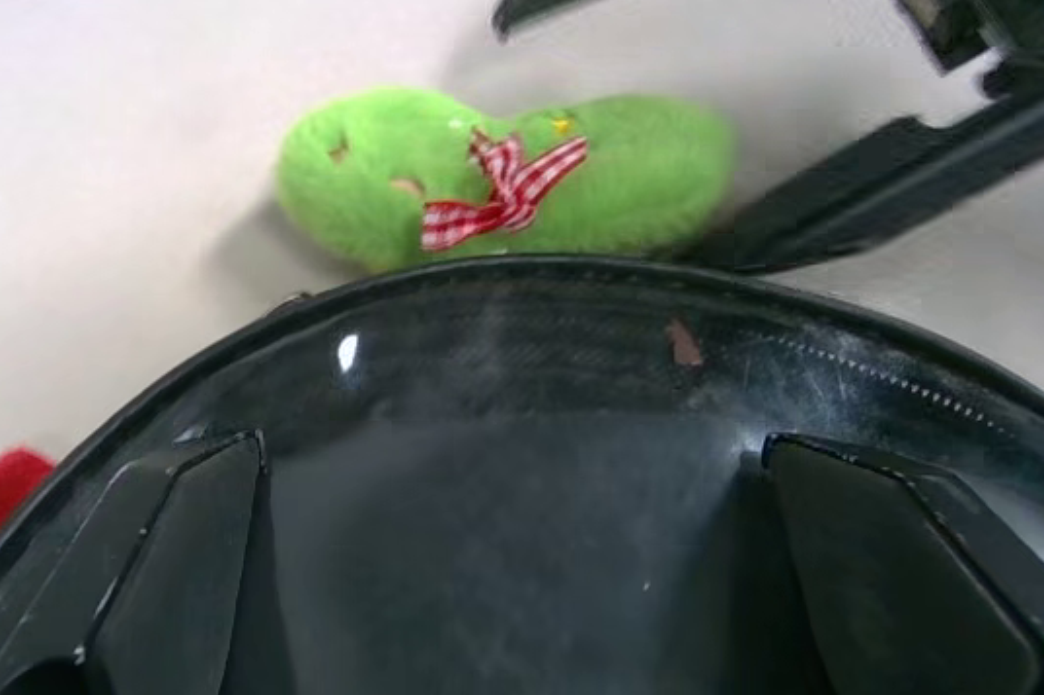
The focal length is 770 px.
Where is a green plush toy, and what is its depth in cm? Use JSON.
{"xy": [616, 174], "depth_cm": 13.9}
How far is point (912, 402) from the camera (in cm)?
11.1
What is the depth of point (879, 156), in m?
0.121
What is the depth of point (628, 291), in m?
0.122
